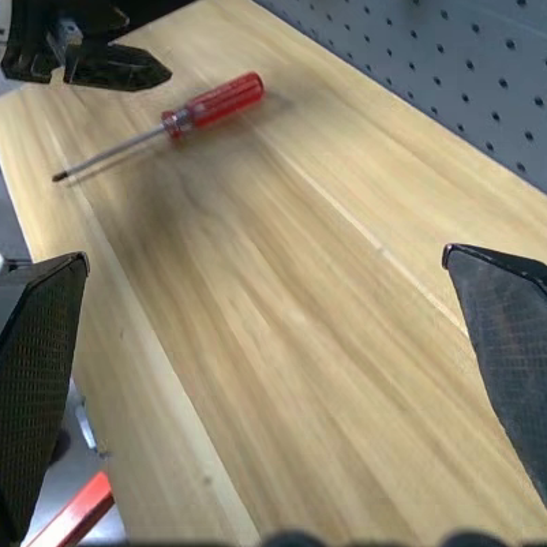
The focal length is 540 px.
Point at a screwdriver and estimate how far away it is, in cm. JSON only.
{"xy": [246, 90], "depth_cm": 42.7}
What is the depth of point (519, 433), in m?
0.079
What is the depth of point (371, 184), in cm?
35.2
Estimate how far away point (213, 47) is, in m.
0.511
